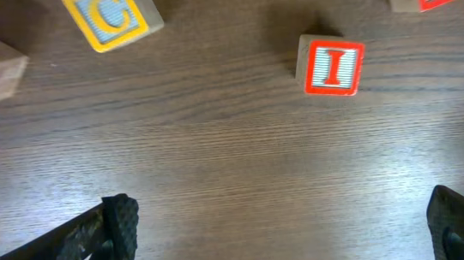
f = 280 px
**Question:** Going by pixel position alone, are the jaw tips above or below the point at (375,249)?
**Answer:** above

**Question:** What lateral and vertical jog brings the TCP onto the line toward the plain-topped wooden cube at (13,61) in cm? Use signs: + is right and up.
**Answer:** -14.5, 2.9

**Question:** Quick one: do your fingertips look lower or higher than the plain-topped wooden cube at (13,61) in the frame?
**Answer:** lower

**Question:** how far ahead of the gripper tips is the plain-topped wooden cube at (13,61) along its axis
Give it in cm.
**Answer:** 7.9

